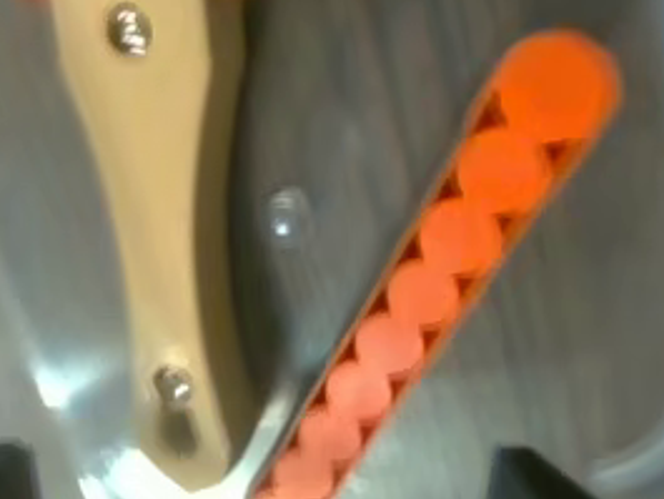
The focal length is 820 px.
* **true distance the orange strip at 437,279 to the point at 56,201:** 3.7 in
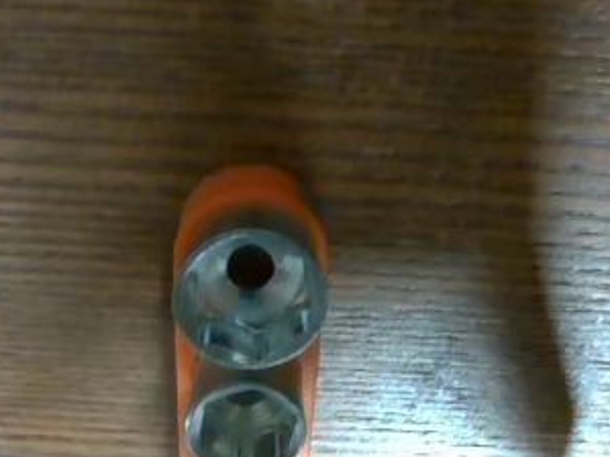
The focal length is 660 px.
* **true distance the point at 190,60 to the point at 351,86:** 0.8 in
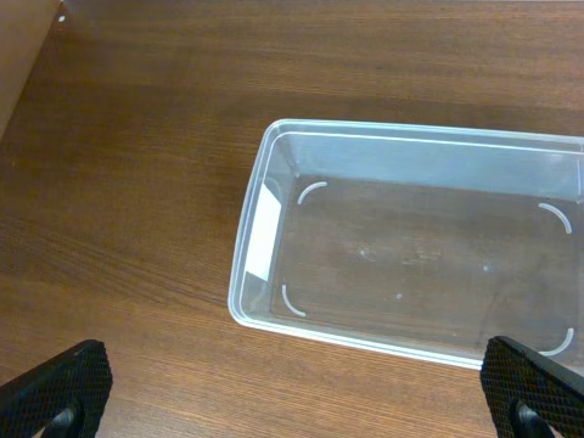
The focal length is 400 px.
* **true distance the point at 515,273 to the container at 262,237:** 9.8 in
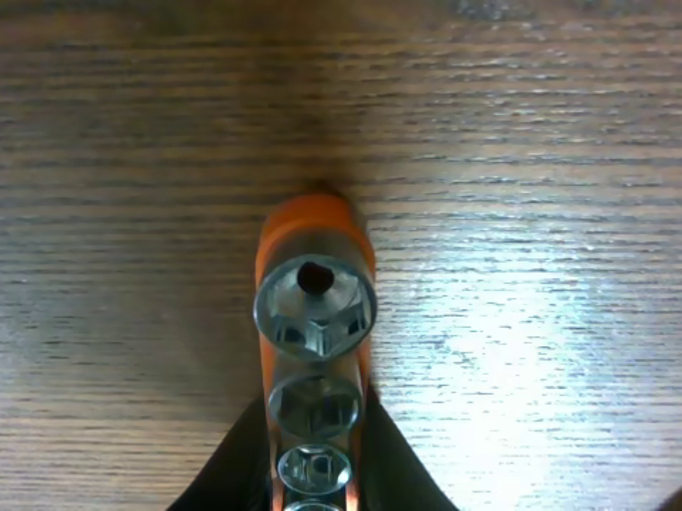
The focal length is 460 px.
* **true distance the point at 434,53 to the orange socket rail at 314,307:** 1.6 in
